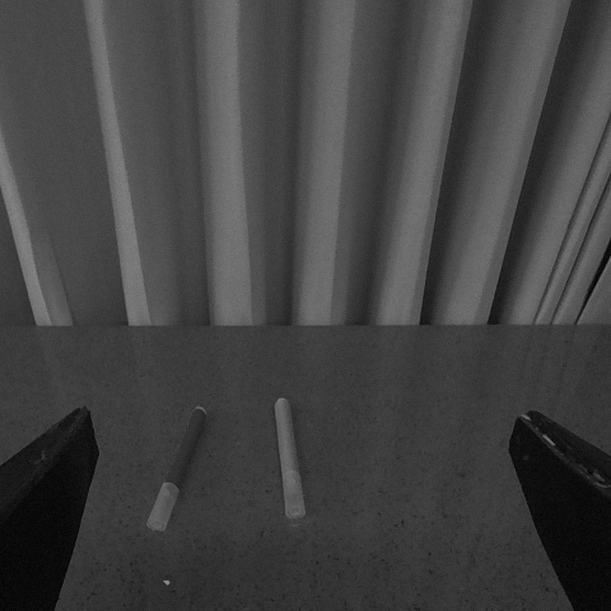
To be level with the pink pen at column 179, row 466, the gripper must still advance 233 millimetres.
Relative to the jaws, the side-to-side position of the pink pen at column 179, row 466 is 72 millimetres to the left.
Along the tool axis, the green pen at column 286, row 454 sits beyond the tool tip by 249 millimetres.
